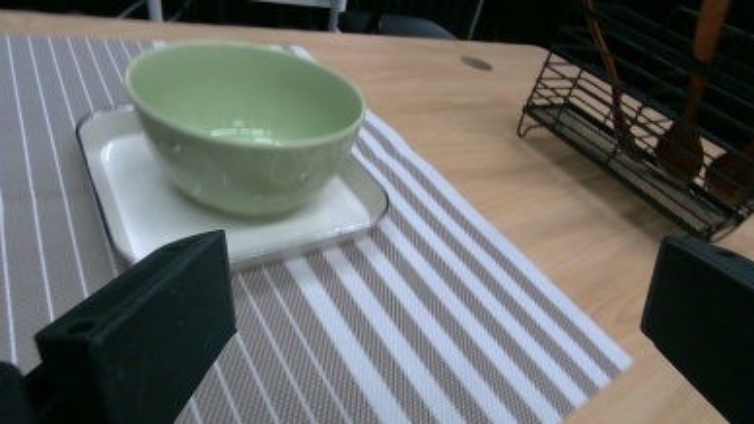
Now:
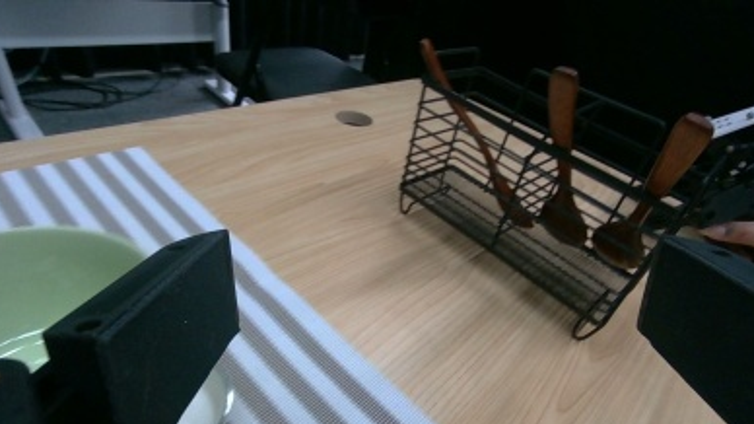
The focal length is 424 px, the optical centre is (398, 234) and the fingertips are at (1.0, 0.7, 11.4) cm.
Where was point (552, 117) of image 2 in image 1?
[700, 26]
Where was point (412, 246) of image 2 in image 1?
[527, 160]
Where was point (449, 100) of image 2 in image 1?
[593, 20]
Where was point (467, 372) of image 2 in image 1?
[572, 251]
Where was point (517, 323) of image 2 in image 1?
[619, 232]
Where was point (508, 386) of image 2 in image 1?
[608, 269]
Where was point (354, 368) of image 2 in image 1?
[478, 224]
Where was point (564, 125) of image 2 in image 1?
[711, 34]
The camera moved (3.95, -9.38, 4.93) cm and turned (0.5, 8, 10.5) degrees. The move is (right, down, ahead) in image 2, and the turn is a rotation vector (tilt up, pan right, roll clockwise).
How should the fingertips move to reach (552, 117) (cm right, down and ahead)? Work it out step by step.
Match in image 1: (700, 26)
Lens distortion: small
Without the rotation = (700, 26) rotated by (-0.5, -8, -10.5) degrees = (580, 4)
Disparity in y = 4 - 117 = -113 px
Pixels from centre = 4 - 234 = -230 px
Depth = (focal length × move down - pixels from centre × move ahead) / disparity = (424 × (-9.38) - (-230) × 4.93) / (-113) = (-3977.12 - (-1133.9)) / (-113) = -2843.22 / (-113) = 25.2 cm
Right of the camera = (x - centre x) × depth / focal length = (552 - 398) × 25.2 / 424 = 9.2 cm
Down from the camera = (y - centre y) × depth / focal length = (117 - 234) × 25.2 / 424 = -7.0 cm
Offset = (right, down, depth) - fingertips = (9.2, -7.0, 25.2) - (1.0, 0.7, 11.4) = (8.2, -7.7, 13.8) cm
Between the fingers? no
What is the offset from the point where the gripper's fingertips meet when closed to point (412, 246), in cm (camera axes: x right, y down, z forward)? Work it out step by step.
Match in image 1: (527, 160)
Lens distortion: small
Without the rotation = (527, 160) rotated by (-0.5, -8, -10.5) degrees = (450, 150)
Disparity in y = 150 - 246 = -96 px
Pixels from centre = 150 - 234 = -84 px
Depth = (focal length × move down - pixels from centre × move ahead) / disparity = (424 × (-9.38) - (-84) × 4.93) / (-96) = (-3977.12 - (-414.12)) / (-96) = -3563 / (-96) = 37.1 cm
Right of the camera = (x - centre x) × depth / focal length = (412 - 398) × 37.1 / 424 = 1.2 cm
Down from the camera = (y - centre y) × depth / focal length = (246 - 234) × 37.1 / 424 = 1.1 cm
Offset = (right, down, depth) - fingertips = (1.2, 1.1, 37.1) - (1.0, 0.7, 11.4) = (0.2, 0.4, 25.7) cm
Between the fingers? no
